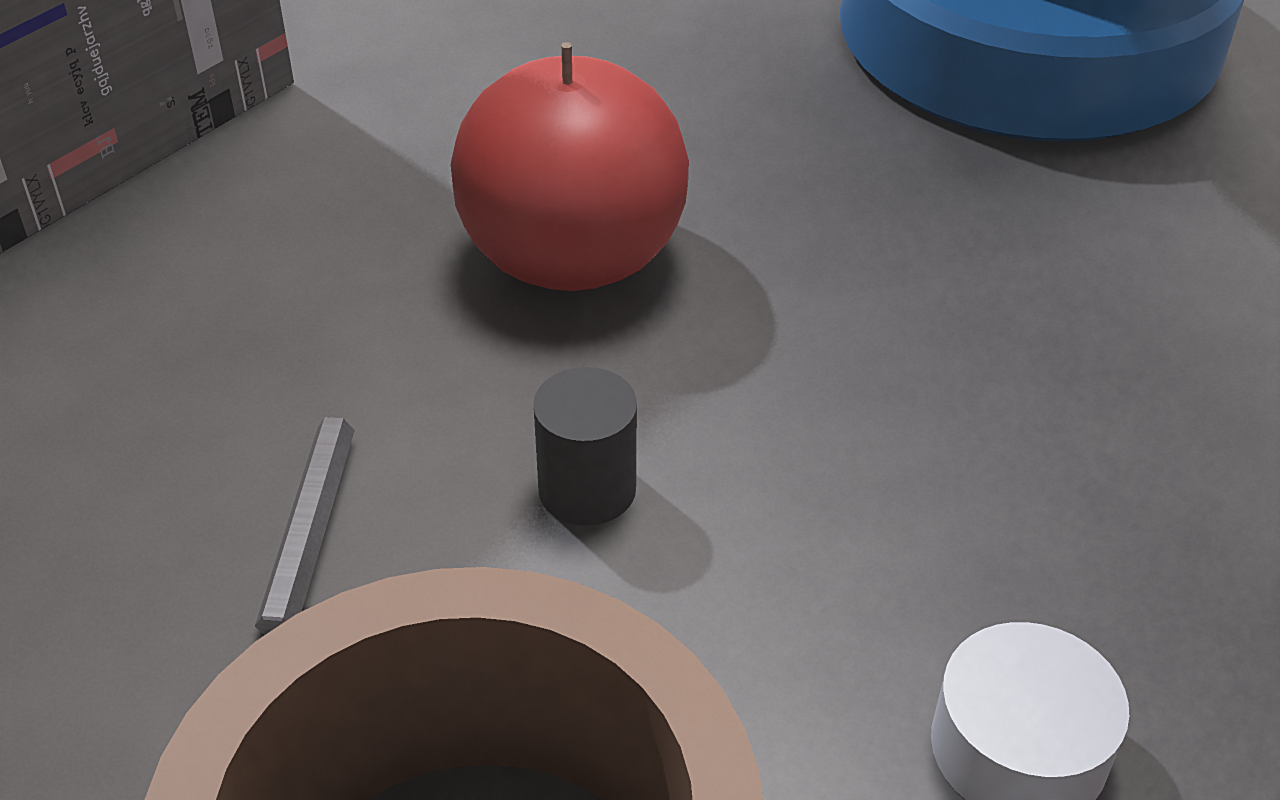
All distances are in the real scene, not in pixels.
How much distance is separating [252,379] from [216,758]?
146 millimetres

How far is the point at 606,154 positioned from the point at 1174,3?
7.18 inches

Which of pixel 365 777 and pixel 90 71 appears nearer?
pixel 365 777

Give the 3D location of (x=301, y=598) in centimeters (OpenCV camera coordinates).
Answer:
(-7.1, 4.2, 33.2)

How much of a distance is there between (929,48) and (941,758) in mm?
221

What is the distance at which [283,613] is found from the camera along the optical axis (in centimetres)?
32.5

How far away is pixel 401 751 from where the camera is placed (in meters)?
0.299

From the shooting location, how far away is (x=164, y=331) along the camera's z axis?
1.300ft

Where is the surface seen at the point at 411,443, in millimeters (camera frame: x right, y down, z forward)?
(-54, 10, 370)

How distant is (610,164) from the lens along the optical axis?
370mm

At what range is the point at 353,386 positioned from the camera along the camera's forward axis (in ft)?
1.256

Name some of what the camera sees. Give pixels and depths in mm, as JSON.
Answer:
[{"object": "cap", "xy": [1028, 716], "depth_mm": 298}]

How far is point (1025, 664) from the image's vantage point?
12.04 inches

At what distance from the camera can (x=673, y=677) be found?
26.7 centimetres

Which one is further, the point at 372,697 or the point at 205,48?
the point at 205,48

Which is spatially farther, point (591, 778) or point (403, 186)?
point (403, 186)

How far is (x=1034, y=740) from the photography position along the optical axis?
11.57 inches

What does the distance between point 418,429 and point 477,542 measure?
0.125ft
